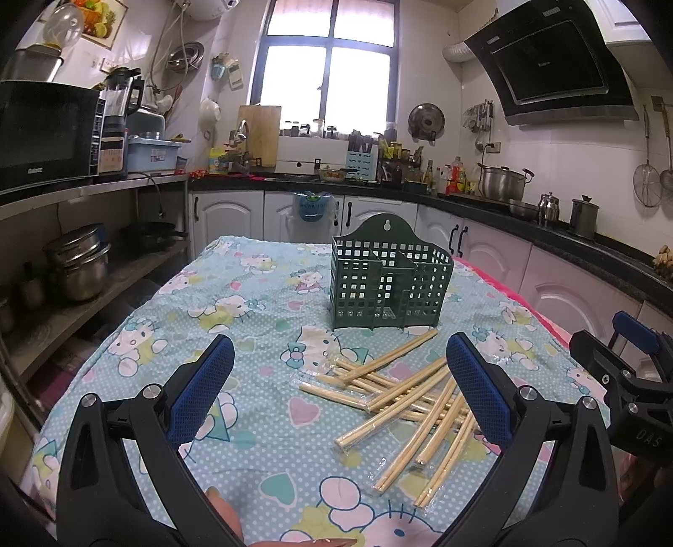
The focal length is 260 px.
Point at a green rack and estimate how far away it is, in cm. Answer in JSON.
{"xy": [391, 278], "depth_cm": 36.4}
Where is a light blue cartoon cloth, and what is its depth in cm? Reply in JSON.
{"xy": [263, 445], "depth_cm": 17.6}
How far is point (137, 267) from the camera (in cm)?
81.6
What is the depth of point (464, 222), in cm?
92.9
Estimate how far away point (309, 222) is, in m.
1.243
